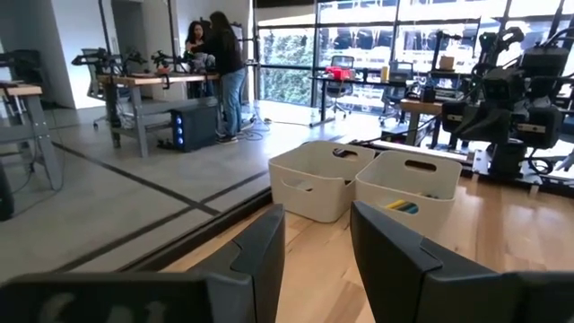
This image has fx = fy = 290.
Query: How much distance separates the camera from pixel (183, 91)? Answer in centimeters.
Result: I'd estimate 385.8 centimeters.
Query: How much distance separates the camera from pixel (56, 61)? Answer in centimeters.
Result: I'd estimate 446.0 centimeters.
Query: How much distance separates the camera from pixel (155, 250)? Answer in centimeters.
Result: I'd estimate 36.5 centimeters.
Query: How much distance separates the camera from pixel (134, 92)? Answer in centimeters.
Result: I'd estimate 316.6 centimeters.
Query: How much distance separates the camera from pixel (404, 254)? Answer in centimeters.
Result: I'd estimate 6.6 centimeters.
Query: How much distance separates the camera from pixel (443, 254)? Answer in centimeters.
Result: I'd estimate 6.6 centimeters.
